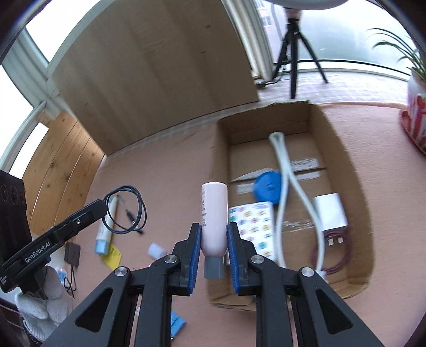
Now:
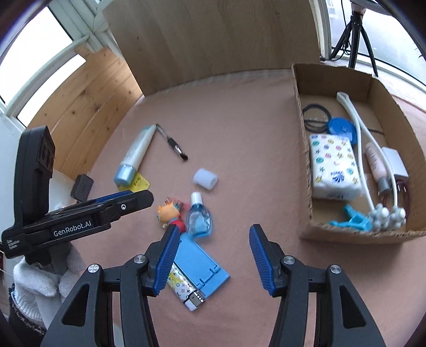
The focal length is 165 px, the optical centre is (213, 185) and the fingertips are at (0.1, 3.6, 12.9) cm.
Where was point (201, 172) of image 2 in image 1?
[153, 247]
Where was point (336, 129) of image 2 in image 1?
[261, 189]
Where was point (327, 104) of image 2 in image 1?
[258, 154]
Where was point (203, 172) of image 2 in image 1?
[154, 246]
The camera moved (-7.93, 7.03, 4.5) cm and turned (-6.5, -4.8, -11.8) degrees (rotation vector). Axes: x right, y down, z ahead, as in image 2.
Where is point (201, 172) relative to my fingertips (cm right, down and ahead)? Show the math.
Same point in image 1: (153, 247)
Lens distortion: too large to triangulate
Depth by eye ≈ 21.6 cm
Right of the camera ≈ -1.7 cm
Down from the camera ≈ -1.6 cm
Offset = (right, down, depth) - fingertips = (-1.7, -1.6, 21.6) - (0.1, 3.6, 12.9) = (-1.8, -5.2, 8.7) cm
Between the fingers? no
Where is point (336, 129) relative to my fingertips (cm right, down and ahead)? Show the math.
Same point in image 1: (261, 189)
Lens distortion: too large to triangulate
Depth by eye ≈ 16.2 cm
Right of the camera ≈ 16.2 cm
Down from the camera ≈ -7.3 cm
Offset = (right, down, depth) - fingertips = (16.2, -7.3, 16.2) - (0.1, 3.6, 12.9) = (16.1, -10.9, 3.3) cm
Between the fingers? no
